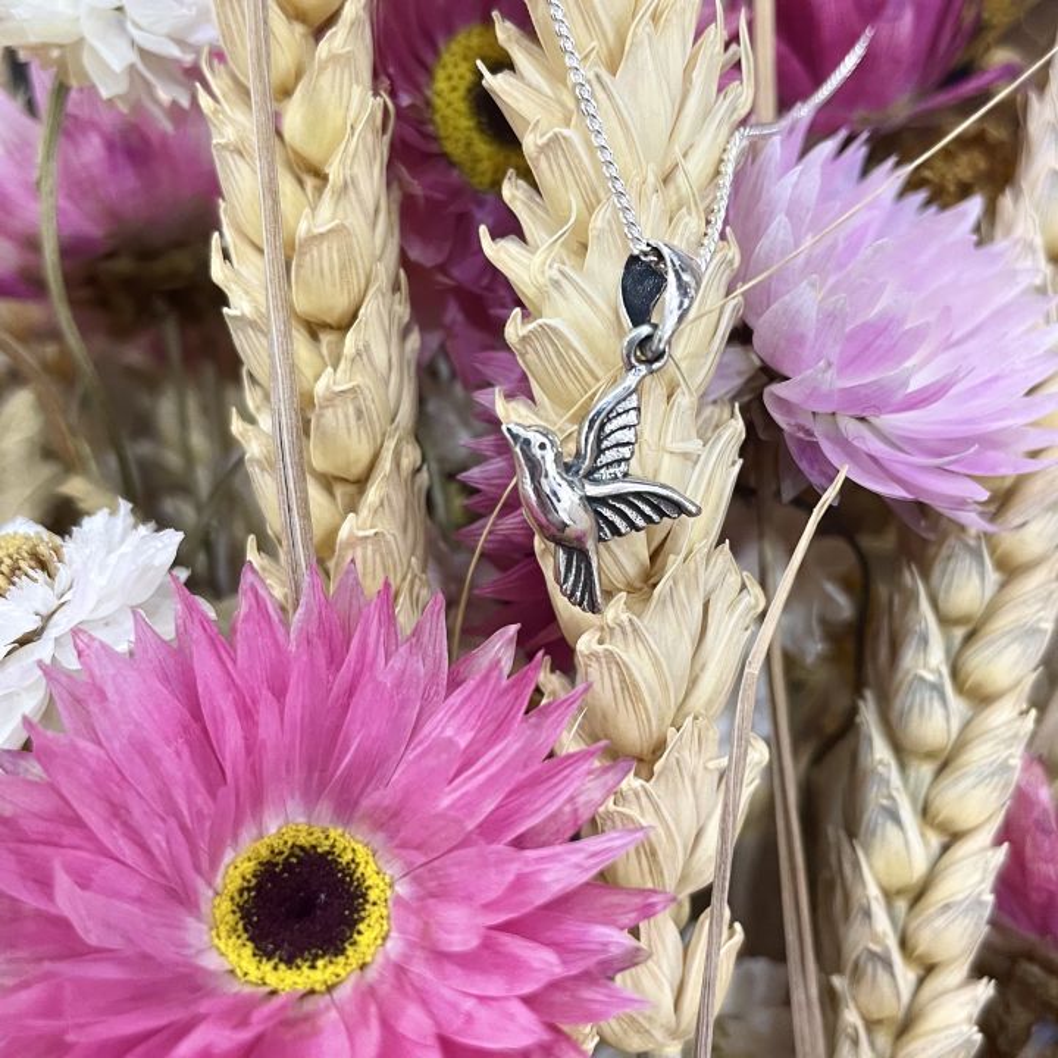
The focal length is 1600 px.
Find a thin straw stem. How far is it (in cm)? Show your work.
Position in the image: (739, 772)
Opposite edges: (695, 1054), (845, 468)
Size in the image = √((845 − 695)² + (1054 − 468)²) = 605 px
Physical size ≈ 4.1 cm
Depth = focal length × physical size ÷ size in the image = 1600 × 4.1 ÷ 605 = 10.8 cm
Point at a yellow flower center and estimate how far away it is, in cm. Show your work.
Position in the image: (301, 908)
Opposite edges: (218, 949), (381, 870)
Size in the image = √((381 − 218)² + (949 − 870)²) = 181 px
Physical size ≈ 1.2 cm
Depth = focal length × physical size ÷ size in the image = 1600 × 1.2 ÷ 181 = 10.6 cm
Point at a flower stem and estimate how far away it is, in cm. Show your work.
Position in the image: (60, 282)
Opposite edges: (52, 83), (134, 503)
Size in the image = √((134 − 52)² + (503 − 83)²) = 428 px
Physical size ≈ 3.4 cm
Depth = focal length × physical size ÷ size in the image = 1600 × 3.4 ÷ 428 = 12.7 cm
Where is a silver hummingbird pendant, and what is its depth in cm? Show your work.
Position in the image: (609, 440)
Opposite edges: (559, 587), (673, 249)
Size in the image = √((673 − 559)² + (587 − 249)²) = 357 px
Physical size ≈ 2.3 cm
Depth = focal length × physical size ÷ size in the image = 1600 × 2.3 ÷ 357 = 10.3 cm
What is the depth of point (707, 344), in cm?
11.3
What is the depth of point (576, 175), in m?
0.108
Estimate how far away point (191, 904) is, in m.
0.106
